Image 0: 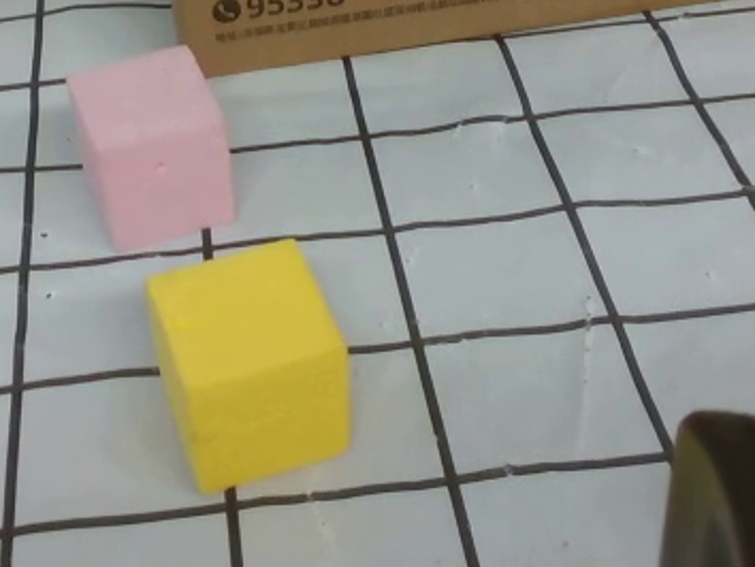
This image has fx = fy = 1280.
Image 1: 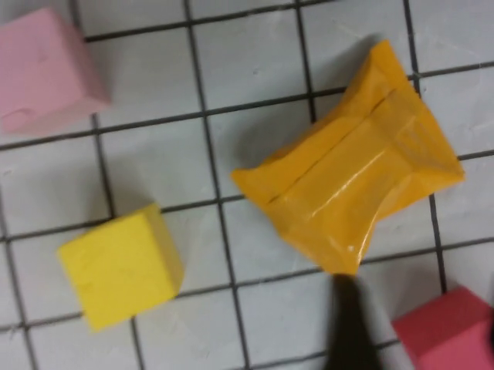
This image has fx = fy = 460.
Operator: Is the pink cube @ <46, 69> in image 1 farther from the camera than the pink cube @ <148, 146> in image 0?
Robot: No
